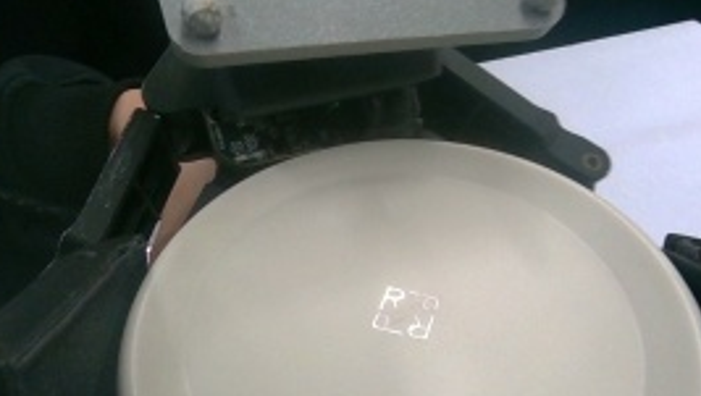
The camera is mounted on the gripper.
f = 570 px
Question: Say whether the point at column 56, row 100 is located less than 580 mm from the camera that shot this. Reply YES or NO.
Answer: YES

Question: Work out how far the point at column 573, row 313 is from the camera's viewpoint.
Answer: Maybe 7.6 cm.

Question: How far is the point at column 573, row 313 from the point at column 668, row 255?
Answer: That's roughly 2.0 cm.

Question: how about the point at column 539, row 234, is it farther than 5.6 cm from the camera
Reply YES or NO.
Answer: YES

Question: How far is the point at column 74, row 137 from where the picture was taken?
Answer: Roughly 23.2 cm from the viewpoint.

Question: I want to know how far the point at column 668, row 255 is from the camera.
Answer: Somewhere near 8.4 cm.

